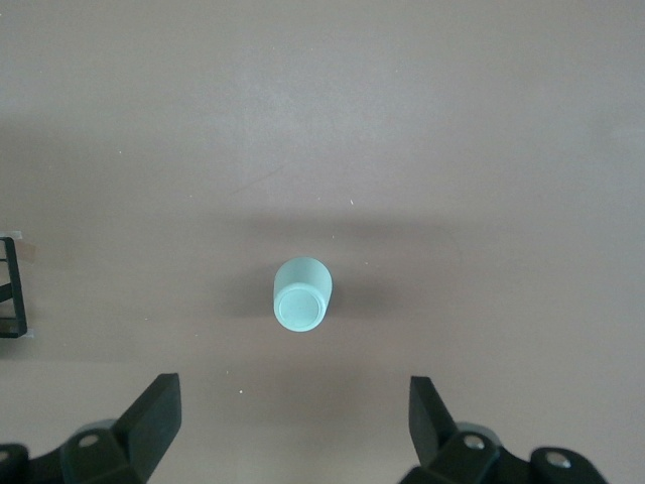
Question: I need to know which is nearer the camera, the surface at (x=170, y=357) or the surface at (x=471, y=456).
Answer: The surface at (x=471, y=456).

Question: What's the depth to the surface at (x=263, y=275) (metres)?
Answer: ~0.499 meters.

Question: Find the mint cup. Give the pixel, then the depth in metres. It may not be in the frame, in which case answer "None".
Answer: (x=300, y=294), 0.416 meters

